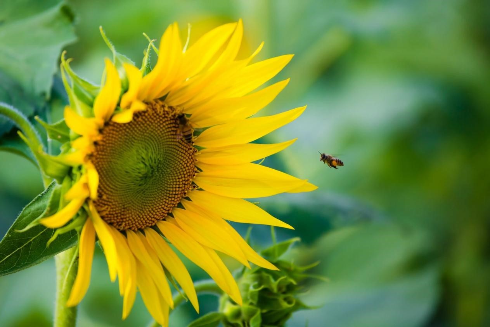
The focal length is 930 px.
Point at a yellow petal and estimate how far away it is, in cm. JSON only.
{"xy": [245, 180], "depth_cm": 49.9}
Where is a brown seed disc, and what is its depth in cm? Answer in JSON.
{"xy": [142, 167], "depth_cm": 48.7}
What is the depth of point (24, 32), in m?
0.559
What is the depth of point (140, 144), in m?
0.489
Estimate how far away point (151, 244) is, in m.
0.486
